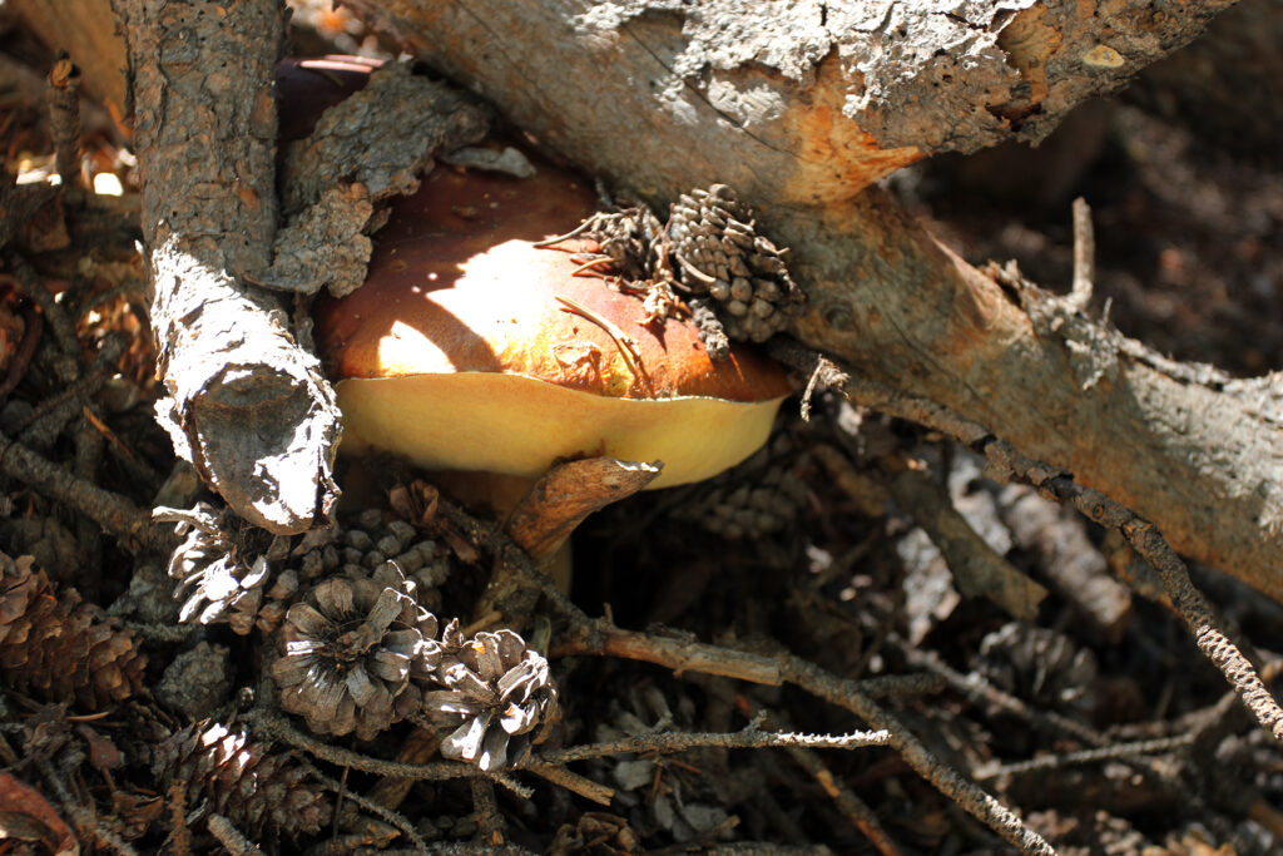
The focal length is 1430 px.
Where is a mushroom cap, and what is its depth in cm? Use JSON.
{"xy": [526, 346], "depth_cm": 35.7}
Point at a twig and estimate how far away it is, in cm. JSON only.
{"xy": [709, 740], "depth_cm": 37.0}
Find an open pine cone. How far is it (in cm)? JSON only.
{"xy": [241, 781], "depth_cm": 34.8}
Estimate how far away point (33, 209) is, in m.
0.406
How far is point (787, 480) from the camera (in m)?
0.473
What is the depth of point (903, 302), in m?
0.412
